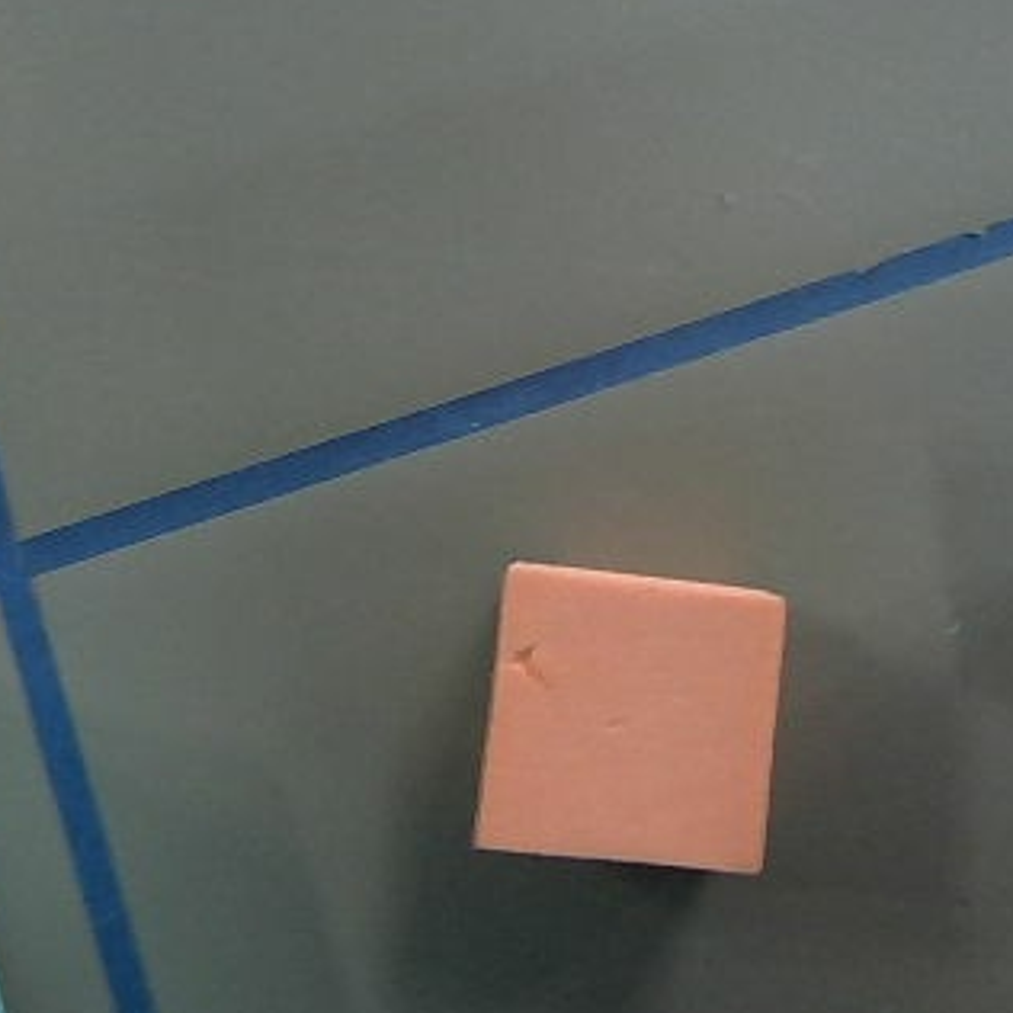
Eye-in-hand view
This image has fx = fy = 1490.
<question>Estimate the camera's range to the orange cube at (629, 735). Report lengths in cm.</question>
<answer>~32 centimeters.</answer>
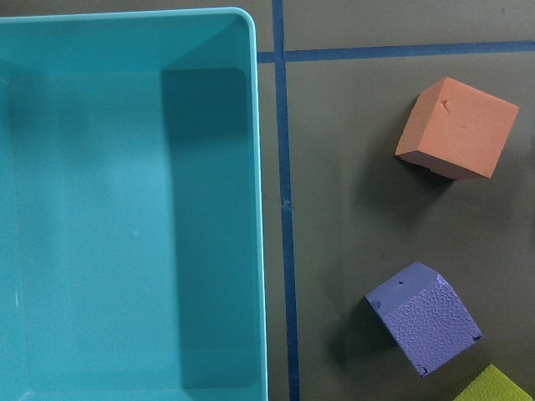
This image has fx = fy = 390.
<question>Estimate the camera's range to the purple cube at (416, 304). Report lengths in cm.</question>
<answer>~31 centimeters.</answer>
